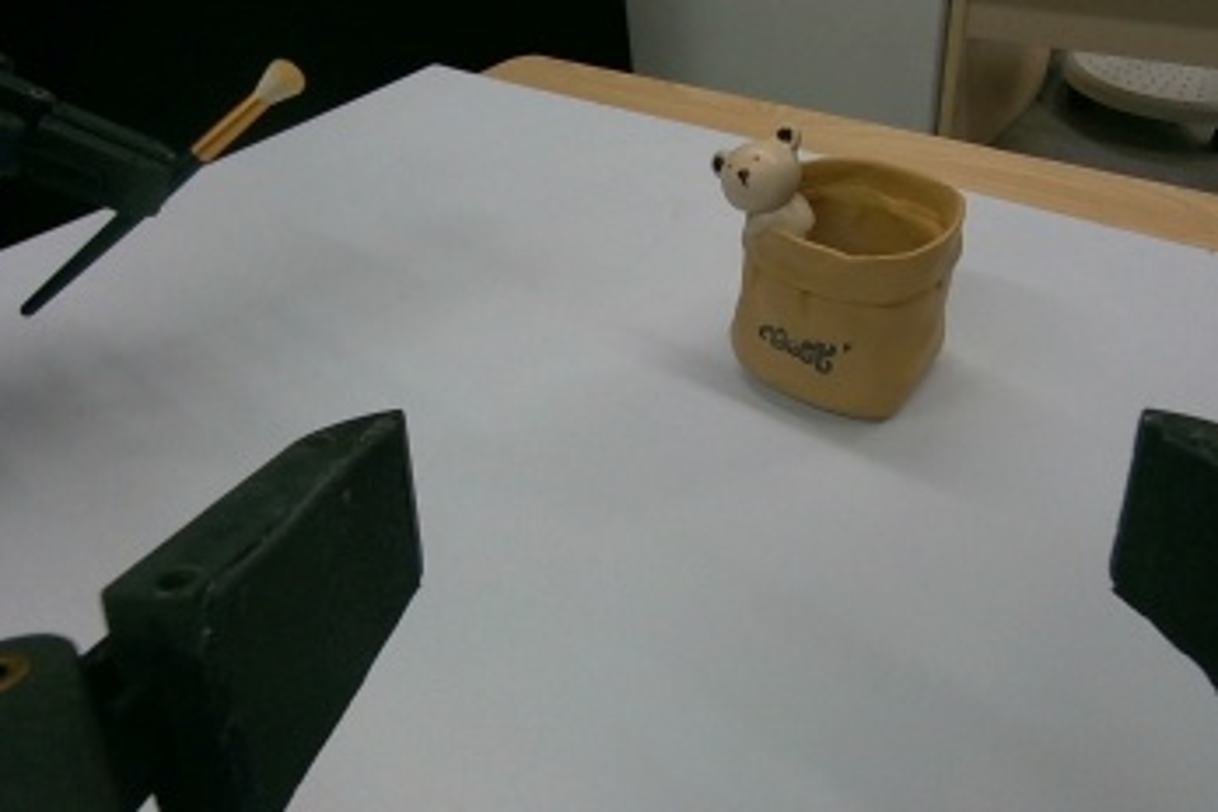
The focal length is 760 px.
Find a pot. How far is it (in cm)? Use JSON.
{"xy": [848, 288], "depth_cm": 25.4}
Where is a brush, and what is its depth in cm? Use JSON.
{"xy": [246, 117], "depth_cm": 28.7}
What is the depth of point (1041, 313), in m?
0.335
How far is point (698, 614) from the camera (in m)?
0.241
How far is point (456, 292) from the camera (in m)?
0.394
